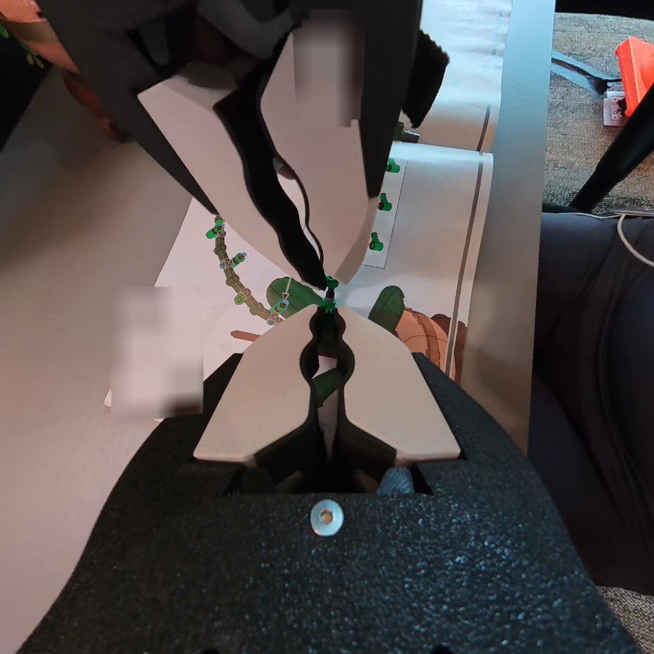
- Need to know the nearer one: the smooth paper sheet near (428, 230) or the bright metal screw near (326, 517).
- The bright metal screw.
